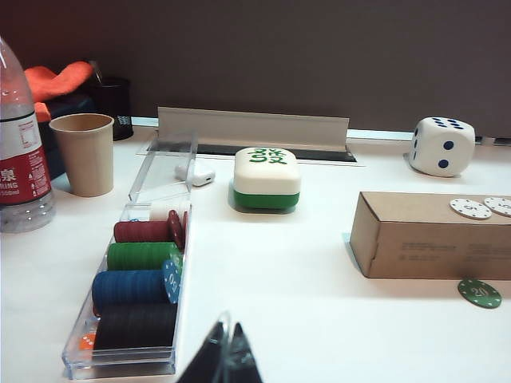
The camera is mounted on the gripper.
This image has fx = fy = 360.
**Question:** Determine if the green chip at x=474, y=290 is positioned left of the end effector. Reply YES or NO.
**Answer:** NO

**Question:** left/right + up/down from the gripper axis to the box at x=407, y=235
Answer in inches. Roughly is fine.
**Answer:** The sideways and vertical offset from the gripper's axis to the box at x=407, y=235 is 6 in right and 5 in down.

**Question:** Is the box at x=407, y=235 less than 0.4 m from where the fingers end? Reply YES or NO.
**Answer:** YES

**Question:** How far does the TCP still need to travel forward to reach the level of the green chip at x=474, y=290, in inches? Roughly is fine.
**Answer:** 8 in or so.

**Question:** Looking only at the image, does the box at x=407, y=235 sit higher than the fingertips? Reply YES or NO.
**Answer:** YES.

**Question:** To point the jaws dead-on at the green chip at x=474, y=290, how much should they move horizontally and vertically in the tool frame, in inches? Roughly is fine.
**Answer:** It's 8 in right and 7 in down in the gripper's frame.

